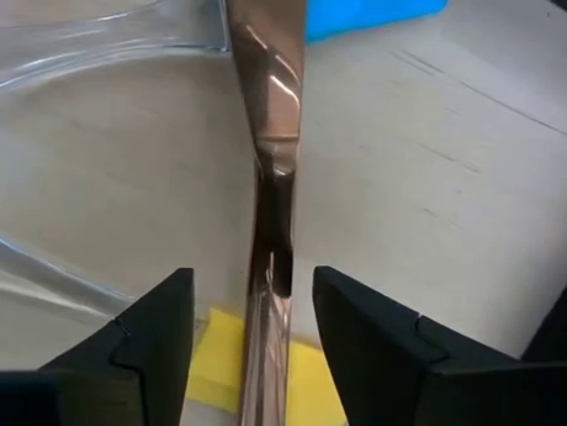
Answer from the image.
Looking through the gripper camera, what's the vertical distance between the gripper's aim line and the thin copper knife blade located at (265, 20)? [centimetres] -> Should be 6.7 centimetres up.
How far in the gripper's pointing direction does the thin copper knife blade located at (265, 20) lie beyond the fingertips? [centimetres] -> 1.8 centimetres ahead.
